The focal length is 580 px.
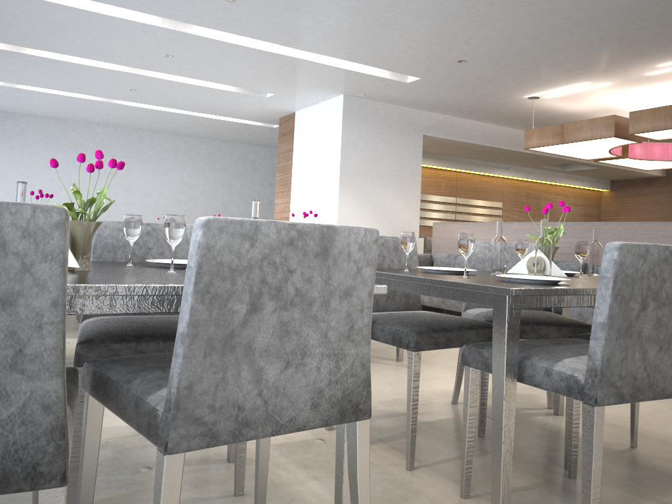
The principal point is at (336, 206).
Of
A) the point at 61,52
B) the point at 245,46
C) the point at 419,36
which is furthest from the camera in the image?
the point at 61,52

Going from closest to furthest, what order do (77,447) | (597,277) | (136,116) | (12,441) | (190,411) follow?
(12,441) < (190,411) < (77,447) < (597,277) < (136,116)

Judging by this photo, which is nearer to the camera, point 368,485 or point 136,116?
point 368,485

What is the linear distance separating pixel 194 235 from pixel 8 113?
9.74 metres

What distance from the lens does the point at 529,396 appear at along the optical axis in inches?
115

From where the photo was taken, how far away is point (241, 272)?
968 millimetres

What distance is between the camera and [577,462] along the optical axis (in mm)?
2025

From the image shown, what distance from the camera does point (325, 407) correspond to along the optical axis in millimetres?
1085

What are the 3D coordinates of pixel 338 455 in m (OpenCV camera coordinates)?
(0.01, 0.56, 1.31)

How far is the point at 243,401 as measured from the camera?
3.23 feet

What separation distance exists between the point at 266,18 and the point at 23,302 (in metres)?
4.28

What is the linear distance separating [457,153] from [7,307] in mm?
8663

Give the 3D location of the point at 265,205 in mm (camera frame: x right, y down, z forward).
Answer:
(-1386, -25, 11400)

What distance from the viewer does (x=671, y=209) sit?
34.2 feet

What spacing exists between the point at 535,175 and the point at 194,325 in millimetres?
10181

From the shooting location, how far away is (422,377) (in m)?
3.20

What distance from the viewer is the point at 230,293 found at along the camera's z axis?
3.15 ft

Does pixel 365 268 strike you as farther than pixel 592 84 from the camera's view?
No

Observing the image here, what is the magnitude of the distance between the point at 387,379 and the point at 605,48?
3627 millimetres

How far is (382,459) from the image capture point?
1960 mm

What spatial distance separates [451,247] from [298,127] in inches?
109

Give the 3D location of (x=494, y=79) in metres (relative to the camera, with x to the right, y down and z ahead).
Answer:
(1.67, -1.33, 6.11)

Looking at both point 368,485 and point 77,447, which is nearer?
point 368,485
